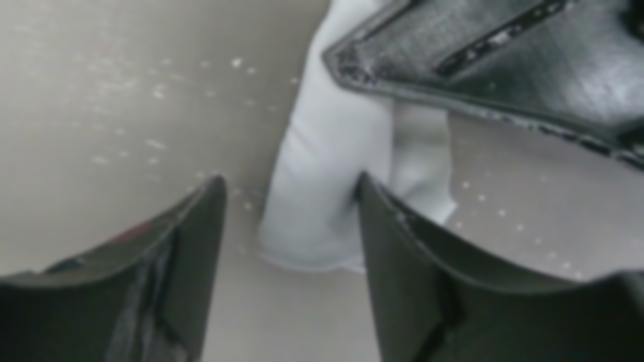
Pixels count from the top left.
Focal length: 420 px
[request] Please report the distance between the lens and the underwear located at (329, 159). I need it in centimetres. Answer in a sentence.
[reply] The camera's distance to the underwear located at (329, 159) comes out to 14.5 cm.
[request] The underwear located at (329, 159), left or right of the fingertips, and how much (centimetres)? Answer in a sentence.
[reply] The horizontal offset in the image from the tool tip to the underwear located at (329, 159) is 1.3 cm to the right.
